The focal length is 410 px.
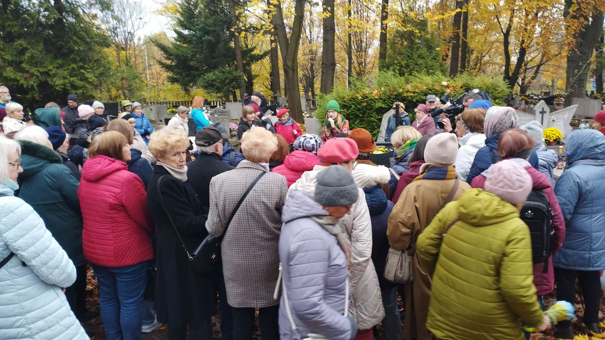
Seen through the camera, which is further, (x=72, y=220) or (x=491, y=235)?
(x=72, y=220)

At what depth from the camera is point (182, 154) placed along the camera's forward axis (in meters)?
3.26

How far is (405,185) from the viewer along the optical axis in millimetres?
3723

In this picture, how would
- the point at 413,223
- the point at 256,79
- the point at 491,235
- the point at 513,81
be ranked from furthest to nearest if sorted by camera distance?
the point at 256,79, the point at 513,81, the point at 413,223, the point at 491,235

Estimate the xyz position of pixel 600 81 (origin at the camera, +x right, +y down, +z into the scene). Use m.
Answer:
(18.95, -5.62, 25.77)

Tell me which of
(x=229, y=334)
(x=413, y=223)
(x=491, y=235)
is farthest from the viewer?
(x=229, y=334)

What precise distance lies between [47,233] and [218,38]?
78.1 feet

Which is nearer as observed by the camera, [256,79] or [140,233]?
[140,233]

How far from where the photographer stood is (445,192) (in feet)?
10.1

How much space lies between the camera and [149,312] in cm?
424

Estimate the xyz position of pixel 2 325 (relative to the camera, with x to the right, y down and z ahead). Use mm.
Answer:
(-1726, 897, 2328)

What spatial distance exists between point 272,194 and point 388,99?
9385mm

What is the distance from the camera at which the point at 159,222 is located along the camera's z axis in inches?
127

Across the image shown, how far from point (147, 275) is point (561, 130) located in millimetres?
11680

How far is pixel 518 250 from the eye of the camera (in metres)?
2.21

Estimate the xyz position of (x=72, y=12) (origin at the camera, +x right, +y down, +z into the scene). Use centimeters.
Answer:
(-938, -643, 1653)

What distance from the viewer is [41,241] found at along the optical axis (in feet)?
7.66

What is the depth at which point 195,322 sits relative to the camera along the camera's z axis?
334cm

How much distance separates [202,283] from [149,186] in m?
0.91

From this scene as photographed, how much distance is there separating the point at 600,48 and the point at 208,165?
24.7 metres

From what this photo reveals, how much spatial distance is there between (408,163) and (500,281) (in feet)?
5.98

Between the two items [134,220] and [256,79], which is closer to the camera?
[134,220]

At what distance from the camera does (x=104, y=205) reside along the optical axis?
3.26 meters
